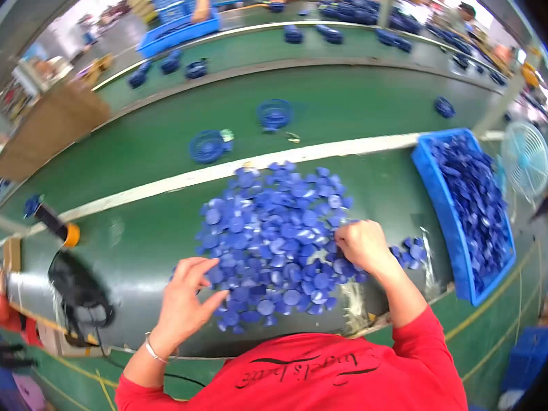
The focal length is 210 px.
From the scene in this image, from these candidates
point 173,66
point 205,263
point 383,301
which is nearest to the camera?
point 205,263

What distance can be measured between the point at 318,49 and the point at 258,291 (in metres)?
0.877

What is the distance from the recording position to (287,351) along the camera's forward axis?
10.66 inches

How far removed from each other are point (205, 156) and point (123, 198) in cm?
25.6

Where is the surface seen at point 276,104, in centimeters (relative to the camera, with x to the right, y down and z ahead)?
(0.9, -26.4, 50.7)

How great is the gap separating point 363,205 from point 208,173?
0.354 metres

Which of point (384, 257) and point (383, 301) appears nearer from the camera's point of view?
point (384, 257)

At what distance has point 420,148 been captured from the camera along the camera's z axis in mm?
416

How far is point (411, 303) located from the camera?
284mm

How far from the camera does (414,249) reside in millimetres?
390

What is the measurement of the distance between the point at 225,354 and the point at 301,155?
0.481 meters

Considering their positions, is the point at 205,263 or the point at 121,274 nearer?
the point at 205,263

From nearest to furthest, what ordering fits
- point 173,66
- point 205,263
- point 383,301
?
1. point 205,263
2. point 383,301
3. point 173,66

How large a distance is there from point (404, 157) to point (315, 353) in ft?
1.606

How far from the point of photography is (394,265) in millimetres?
298

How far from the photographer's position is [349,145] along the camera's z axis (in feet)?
1.534

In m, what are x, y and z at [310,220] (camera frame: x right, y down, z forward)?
(0.070, 0.028, 0.401)

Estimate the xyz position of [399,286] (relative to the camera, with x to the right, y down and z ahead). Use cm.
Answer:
(21.3, 13.5, 28.8)

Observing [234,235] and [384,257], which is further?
[234,235]

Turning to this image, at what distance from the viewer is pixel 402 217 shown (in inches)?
16.59

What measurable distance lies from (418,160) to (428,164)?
3.9 cm

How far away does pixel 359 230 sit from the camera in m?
0.327

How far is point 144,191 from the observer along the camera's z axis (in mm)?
459
